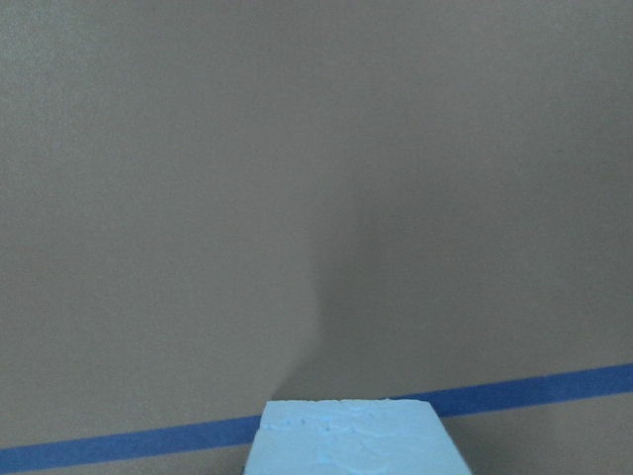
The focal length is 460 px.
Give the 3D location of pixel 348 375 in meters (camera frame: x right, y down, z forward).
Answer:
(0.012, 0.050, 0.169)

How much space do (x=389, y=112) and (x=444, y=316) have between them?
76 millimetres

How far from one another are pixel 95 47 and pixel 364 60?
0.329 feet

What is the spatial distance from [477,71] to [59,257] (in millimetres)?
169

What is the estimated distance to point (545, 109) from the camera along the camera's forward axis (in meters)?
0.160

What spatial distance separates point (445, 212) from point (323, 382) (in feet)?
0.250

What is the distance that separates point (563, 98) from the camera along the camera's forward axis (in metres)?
0.159

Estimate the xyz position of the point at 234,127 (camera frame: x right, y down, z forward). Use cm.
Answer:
(-3.0, -4.1, 16.8)

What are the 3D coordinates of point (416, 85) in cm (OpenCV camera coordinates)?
(3.6, -5.5, 16.3)

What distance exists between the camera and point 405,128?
0.537 feet

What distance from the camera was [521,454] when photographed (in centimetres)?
16.5

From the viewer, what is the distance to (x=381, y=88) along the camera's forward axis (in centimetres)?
16.4

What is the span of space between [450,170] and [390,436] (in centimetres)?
9.1

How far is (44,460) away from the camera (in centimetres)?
17.9

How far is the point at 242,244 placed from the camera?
17.0cm

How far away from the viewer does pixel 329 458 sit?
0.128 m

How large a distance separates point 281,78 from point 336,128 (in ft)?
0.089

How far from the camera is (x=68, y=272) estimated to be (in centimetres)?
17.5
